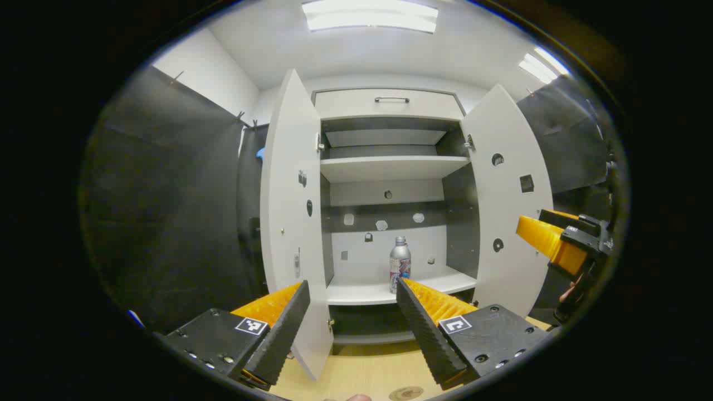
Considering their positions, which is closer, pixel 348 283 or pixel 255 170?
pixel 348 283

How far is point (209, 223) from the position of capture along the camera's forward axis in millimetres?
672

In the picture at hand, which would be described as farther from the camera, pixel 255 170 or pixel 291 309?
pixel 255 170

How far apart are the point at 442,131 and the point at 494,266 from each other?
0.550 m

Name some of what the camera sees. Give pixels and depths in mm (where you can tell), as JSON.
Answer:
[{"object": "silver bottle", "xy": [400, 264], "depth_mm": 441}, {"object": "round coaster", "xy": [405, 393]}, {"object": "wooden tabletop", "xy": [367, 367]}, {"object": "metal handle", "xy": [391, 98], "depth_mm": 469}]

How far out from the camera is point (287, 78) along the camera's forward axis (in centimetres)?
23.0

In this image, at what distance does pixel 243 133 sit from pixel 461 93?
7.142 ft

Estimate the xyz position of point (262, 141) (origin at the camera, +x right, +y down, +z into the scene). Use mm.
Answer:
(-627, -478, 1015)

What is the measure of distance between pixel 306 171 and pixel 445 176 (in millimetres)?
581

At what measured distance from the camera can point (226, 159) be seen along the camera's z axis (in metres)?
0.830

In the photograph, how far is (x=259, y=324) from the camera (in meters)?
0.062

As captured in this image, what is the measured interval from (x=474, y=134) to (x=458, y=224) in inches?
14.42

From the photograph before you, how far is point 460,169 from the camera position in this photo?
0.543 metres

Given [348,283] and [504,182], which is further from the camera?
[348,283]

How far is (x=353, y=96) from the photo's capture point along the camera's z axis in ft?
1.577

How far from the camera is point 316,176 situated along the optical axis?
414 mm

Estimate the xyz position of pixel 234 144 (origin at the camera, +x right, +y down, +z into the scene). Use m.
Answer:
(-0.776, -0.431, 0.891)

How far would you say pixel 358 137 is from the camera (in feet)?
2.084
